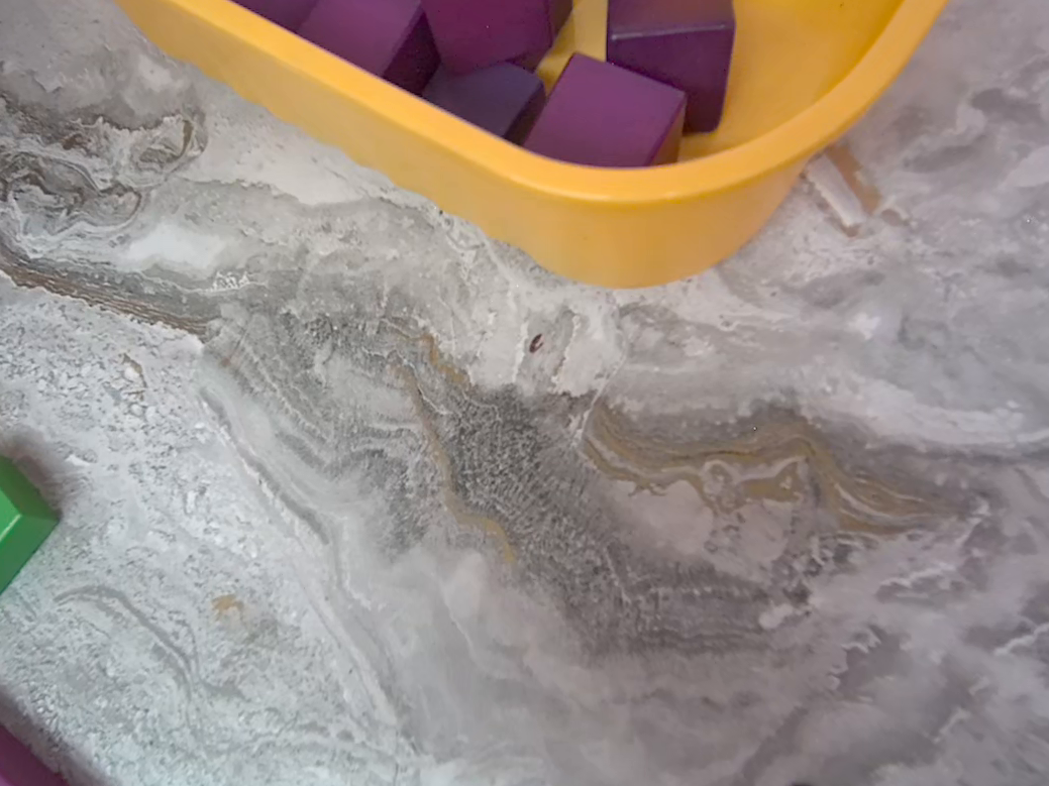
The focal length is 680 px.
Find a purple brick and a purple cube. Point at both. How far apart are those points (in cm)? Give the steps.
Purple brick: pixel (370, 18), depth ≈ 17.8 cm
Purple cube: pixel (672, 6), depth ≈ 16.7 cm
Difference in the image plane ≈ 7.5 cm
Depth difference = 17.8 - 16.7 = 1.1 cm
Distance = √(difference in the image plane² + depth difference²) = √(7.5² + 1.1²) = 7.6 cm
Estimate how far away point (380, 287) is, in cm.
19.7
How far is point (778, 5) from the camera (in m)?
0.185
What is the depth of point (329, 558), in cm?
18.3
